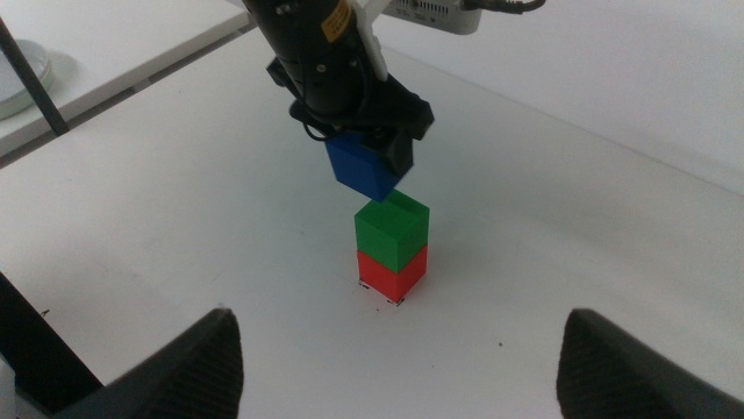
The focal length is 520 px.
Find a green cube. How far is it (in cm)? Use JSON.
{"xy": [391, 221], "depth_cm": 46.5}
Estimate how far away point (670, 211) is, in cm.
60.2
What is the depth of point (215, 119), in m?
0.73
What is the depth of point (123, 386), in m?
0.08
